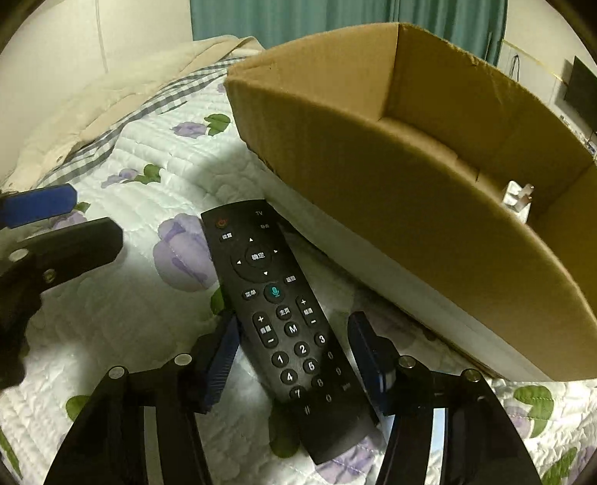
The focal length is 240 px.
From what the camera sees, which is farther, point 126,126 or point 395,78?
point 126,126

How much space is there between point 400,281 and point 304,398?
6.8 cm

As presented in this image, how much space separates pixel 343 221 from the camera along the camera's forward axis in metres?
0.089

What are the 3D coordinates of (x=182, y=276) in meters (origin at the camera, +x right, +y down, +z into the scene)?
(-0.058, 0.017, 0.109)

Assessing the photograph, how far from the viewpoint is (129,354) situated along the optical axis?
0.266 feet

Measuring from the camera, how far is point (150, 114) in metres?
0.239

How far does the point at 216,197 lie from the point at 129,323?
9.7 centimetres

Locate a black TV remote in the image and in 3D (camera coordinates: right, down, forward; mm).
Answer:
(284, 322), at (-7, 38, 109)

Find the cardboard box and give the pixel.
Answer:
(411,179)

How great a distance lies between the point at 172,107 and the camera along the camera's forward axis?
0.255m

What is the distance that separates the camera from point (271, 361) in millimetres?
99

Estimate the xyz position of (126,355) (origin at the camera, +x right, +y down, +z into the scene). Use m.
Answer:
(-0.080, 0.052, 0.080)

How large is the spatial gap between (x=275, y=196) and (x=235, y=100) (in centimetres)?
5.1

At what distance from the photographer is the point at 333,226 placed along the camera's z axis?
0.318ft

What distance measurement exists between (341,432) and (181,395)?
0.079 meters

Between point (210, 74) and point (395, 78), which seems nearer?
point (395, 78)

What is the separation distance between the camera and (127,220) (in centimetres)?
11.7

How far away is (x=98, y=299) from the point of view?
0.280 feet

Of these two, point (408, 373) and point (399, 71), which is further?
point (399, 71)
